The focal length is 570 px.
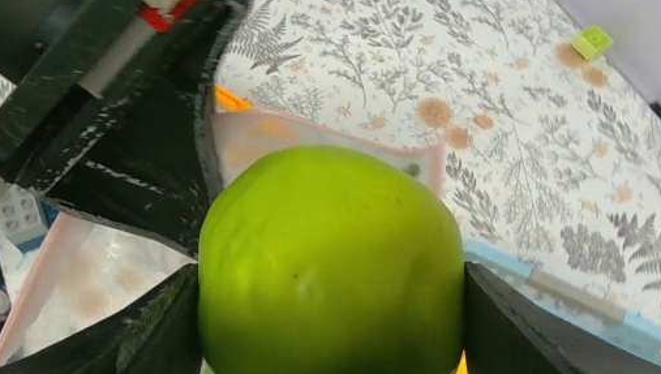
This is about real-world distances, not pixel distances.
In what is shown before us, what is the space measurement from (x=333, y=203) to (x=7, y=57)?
0.364 feet

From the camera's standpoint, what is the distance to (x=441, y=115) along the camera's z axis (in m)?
0.63

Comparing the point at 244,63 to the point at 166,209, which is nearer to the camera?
the point at 166,209

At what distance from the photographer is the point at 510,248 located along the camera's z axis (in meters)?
0.55

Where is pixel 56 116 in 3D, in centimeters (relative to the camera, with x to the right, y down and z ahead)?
(-8.6, -2.2, 17.8)

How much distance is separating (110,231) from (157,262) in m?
0.06

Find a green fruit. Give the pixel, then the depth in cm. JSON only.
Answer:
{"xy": [329, 280], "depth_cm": 11.2}

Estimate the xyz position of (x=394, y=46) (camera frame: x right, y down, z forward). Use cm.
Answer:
(7.6, -16.7, 67.7)

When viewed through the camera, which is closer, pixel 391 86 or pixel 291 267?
pixel 291 267

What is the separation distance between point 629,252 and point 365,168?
526 millimetres

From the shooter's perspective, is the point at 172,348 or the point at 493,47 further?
the point at 493,47

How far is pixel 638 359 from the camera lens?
8.2 centimetres

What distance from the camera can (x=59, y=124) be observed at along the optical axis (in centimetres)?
17.9

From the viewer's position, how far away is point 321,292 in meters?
0.11

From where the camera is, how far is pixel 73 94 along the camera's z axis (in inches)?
6.84

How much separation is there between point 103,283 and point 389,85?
1.201ft

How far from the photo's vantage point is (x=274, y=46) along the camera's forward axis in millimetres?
664

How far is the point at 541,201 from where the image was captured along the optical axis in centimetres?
58.3
